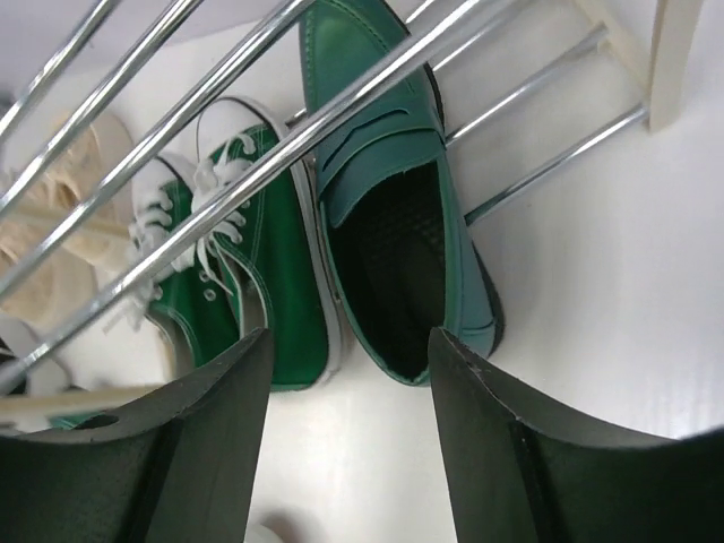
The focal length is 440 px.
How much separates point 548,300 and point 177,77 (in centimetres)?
48.2

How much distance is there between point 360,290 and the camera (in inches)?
10.97

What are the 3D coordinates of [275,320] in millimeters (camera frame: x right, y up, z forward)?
(-59, -31, 301)

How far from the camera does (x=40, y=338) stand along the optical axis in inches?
22.22

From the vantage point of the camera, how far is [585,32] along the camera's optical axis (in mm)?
306

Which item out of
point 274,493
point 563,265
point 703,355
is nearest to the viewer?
point 703,355

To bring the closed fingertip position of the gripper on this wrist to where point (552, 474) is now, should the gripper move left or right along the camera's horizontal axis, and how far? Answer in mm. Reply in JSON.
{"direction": "right", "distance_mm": 28}

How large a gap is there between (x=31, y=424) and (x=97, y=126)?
1.189 ft

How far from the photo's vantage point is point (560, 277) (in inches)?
11.53

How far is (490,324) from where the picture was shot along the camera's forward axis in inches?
10.28

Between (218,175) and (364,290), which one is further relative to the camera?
(218,175)

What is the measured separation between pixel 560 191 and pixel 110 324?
0.489 metres

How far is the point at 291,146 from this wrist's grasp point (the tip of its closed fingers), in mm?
85

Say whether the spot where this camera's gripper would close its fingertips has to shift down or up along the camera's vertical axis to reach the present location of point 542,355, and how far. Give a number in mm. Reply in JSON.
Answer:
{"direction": "down", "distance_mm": 33}

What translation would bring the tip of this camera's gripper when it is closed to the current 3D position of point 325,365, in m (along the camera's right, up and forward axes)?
(-0.023, -0.045, 0.172)

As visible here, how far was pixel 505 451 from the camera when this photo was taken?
74 mm

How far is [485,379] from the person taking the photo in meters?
0.098

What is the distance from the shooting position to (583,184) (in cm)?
29.4

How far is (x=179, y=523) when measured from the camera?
0.232ft

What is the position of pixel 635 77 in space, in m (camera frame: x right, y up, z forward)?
(0.174, 0.126, 0.279)

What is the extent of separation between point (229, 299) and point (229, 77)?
172mm

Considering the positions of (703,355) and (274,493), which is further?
(274,493)

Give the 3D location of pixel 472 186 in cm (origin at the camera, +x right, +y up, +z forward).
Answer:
(8.2, 6.7, 33.1)

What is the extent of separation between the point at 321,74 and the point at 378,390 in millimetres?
235

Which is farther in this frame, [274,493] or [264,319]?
[274,493]

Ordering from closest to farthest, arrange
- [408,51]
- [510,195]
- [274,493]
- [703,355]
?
[408,51] < [703,355] < [510,195] < [274,493]

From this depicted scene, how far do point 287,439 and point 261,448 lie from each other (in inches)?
1.16
